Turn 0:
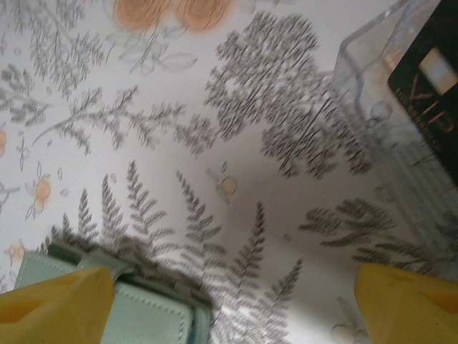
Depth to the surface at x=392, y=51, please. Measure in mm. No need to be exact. Looking through the camera, the surface at x=392, y=51 is about 104 mm away.
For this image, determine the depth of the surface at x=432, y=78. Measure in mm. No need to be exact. The surface at x=432, y=78 lies at roughly 99 mm from the camera.
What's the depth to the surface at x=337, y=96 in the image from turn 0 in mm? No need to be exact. The surface at x=337, y=96 in the image from turn 0 appears at a camera distance of 111 mm.
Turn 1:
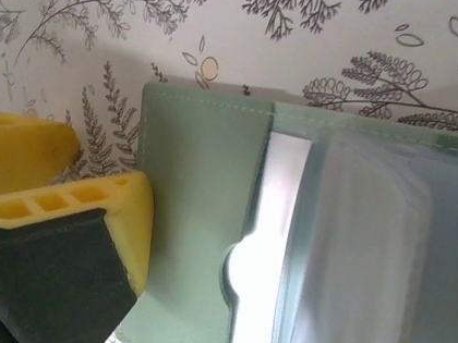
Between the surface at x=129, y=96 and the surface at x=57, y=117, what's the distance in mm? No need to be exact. The 3D distance between the surface at x=129, y=96 and the surface at x=57, y=117 comes to 57 mm.
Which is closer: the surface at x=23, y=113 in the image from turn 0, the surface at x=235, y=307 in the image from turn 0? Between the surface at x=23, y=113 in the image from turn 0 and the surface at x=235, y=307 in the image from turn 0, the one closer to the camera is the surface at x=235, y=307 in the image from turn 0.
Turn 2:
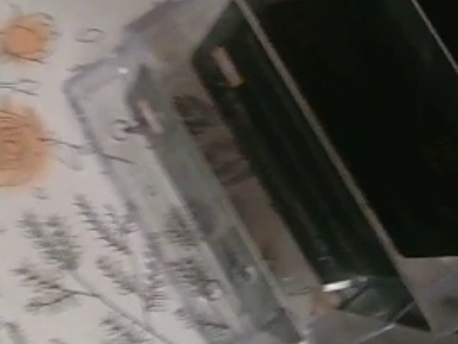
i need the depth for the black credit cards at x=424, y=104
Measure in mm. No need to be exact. Relative to the camera, the black credit cards at x=424, y=104 sit at a depth of 142 mm.
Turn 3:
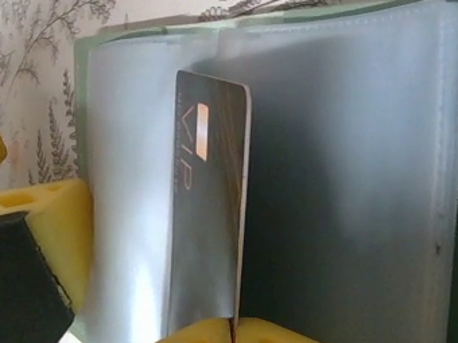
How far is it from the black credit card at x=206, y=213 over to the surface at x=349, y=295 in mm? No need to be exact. The surface at x=349, y=295 lies at a distance from the black credit card at x=206, y=213 of about 33 mm.
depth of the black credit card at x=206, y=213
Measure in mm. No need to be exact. Looking through the camera, the black credit card at x=206, y=213 is about 109 mm away.
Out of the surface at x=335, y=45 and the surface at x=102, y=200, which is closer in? Comparing how far the surface at x=335, y=45 and the surface at x=102, y=200 are from the camera, the nearer is the surface at x=335, y=45.
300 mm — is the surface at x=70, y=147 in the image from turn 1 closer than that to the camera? Yes
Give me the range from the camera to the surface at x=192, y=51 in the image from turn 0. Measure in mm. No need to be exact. Looking through the camera, the surface at x=192, y=51 in the image from turn 0 is about 137 mm away.
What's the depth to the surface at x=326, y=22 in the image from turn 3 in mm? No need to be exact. The distance from the camera to the surface at x=326, y=22 in the image from turn 3 is 95 mm.
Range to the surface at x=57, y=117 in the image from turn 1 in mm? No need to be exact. The depth of the surface at x=57, y=117 in the image from turn 1 is 204 mm.
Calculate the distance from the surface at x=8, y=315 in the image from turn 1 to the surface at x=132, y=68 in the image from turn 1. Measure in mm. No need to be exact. The surface at x=132, y=68 in the image from turn 1 lies at a distance from the surface at x=8, y=315 in the image from turn 1 of about 99 mm.
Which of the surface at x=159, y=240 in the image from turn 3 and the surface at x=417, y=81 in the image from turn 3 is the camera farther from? Of the surface at x=159, y=240 in the image from turn 3 and the surface at x=417, y=81 in the image from turn 3, the more distant from the viewpoint is the surface at x=159, y=240 in the image from turn 3.
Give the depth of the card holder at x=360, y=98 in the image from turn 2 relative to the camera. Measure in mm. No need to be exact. The depth of the card holder at x=360, y=98 in the image from turn 2 is 154 mm.
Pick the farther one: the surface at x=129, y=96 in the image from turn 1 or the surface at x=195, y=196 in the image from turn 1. When the surface at x=129, y=96 in the image from turn 1 and the surface at x=195, y=196 in the image from turn 1 are compared by camera distance, the farther is the surface at x=129, y=96 in the image from turn 1.
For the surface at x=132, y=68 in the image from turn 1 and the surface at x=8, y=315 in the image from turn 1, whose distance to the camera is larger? Of the surface at x=132, y=68 in the image from turn 1 and the surface at x=8, y=315 in the image from turn 1, the one farther from the camera is the surface at x=132, y=68 in the image from turn 1.
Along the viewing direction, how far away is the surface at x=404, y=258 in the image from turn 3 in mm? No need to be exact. The image puts the surface at x=404, y=258 in the image from turn 3 at a depth of 82 mm.
